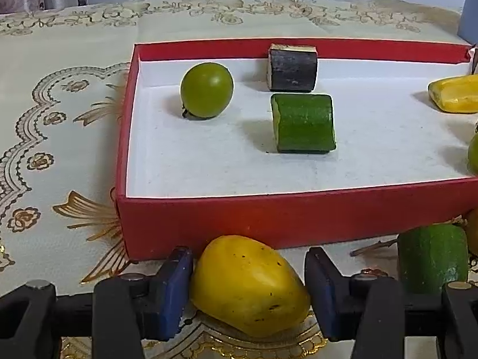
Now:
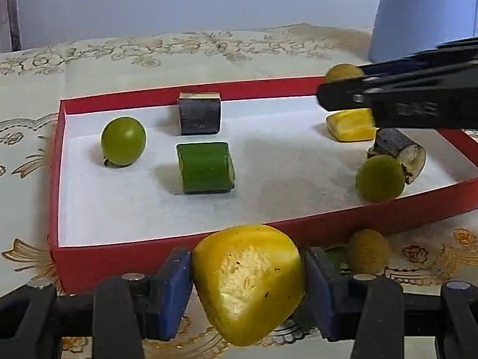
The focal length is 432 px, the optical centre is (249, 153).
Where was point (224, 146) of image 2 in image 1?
[327, 99]
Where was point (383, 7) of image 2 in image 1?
out of view
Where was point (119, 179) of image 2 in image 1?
[200, 132]
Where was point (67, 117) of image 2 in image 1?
[141, 64]
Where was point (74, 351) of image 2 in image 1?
hidden
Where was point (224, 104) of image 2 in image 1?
[320, 61]
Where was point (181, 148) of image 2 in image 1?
[277, 98]
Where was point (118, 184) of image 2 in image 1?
[198, 137]
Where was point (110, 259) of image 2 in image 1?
[191, 217]
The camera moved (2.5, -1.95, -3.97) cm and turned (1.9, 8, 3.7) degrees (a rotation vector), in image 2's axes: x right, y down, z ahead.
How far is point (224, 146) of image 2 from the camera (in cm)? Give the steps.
In image 1: (327, 99)
Lens distortion: small
Corrected for the turn = (327, 99) rotated by (-1.9, -8, -3.7) degrees = (263, 111)
Disparity in x = 263 - 224 = 39 px
Pixels from centre = 263 - 249 = 14 px
Depth = (focal length * move right - pixels from centre * move ahead) / disparity = (432 * 2.5 - 14 * (-3.97)) / 39 = (1080 - (-55.58)) / 39 = 1135.58 / 39 = 29.1 cm
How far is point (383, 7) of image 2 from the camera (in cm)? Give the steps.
In image 1: out of view, so can't triangulate
Depth ~ 55.9 cm
